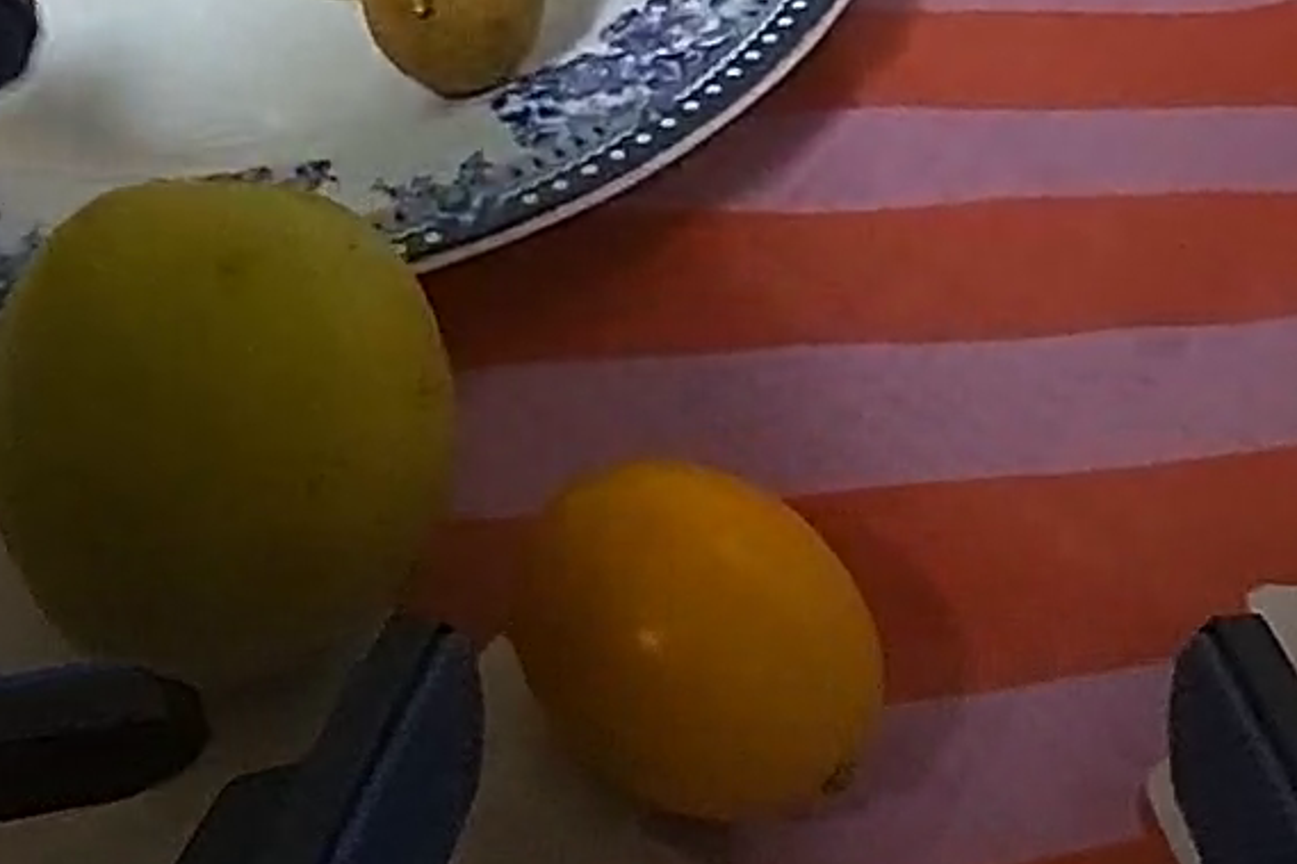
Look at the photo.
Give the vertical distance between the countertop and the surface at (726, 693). Its height is 24 mm.
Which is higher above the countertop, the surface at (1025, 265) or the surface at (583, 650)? The surface at (583, 650) is higher.
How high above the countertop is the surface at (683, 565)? Its height is 26 mm.
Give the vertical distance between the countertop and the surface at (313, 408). Its height is 40 mm.
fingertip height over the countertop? The tips are 20 mm up.
